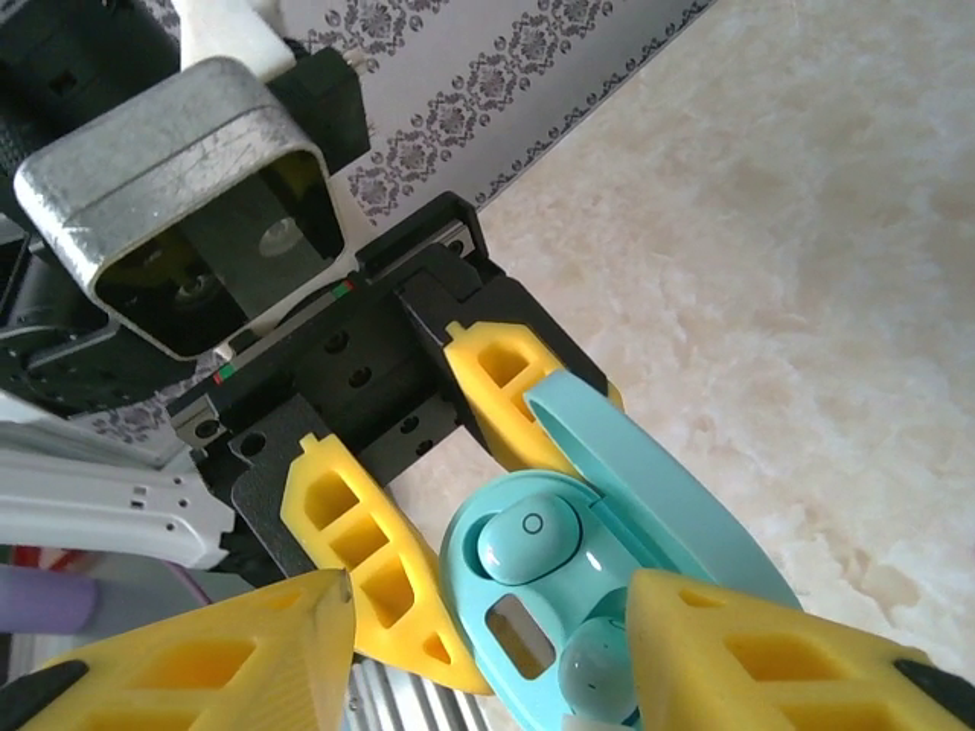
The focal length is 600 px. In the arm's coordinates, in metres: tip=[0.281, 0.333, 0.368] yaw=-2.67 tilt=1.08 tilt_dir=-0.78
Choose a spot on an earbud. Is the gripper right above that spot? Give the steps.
Earbud: at (533, 536)
Spot straight below the gripper: (559, 619)
Error right in the image ~ -0.002 m
Error up in the image ~ 0.014 m
Image right, in the arm's axes = (cos(yaw), sin(yaw)) = (cos(-2.67), sin(-2.67)) = (-0.891, -0.454)
Image up, in the arm's axes = (-sin(yaw), cos(yaw)) = (0.454, -0.891)
Move = error right * image right + error up * image up = -0.002 * (-0.891, -0.454) + 0.014 * (0.454, -0.891) = (0.008, -0.012) m
New position = tip + move = (0.281, 0.333) + (0.008, -0.012) = (0.289, 0.321) m
Distance to move = sqrt(0.008**2 + (-0.012)**2) = 0.014 m
Lined up (within 0.02 m)? 0.014 < 0.02, so yes
